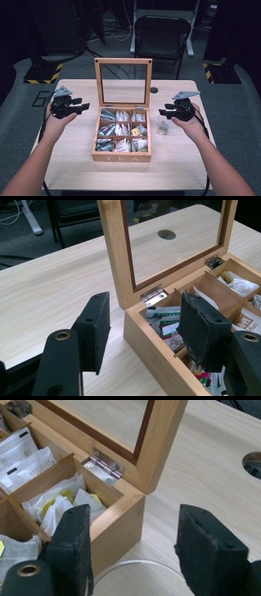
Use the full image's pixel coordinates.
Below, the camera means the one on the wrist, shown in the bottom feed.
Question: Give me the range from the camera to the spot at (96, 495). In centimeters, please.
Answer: 25.4 cm

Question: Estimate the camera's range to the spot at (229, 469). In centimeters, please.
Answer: 34.1 cm

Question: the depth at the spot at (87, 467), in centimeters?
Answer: 23.9 cm

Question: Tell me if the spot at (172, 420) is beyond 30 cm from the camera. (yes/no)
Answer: No

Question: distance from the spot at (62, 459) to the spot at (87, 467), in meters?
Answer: 0.025 m

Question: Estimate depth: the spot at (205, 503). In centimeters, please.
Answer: 30.8 cm

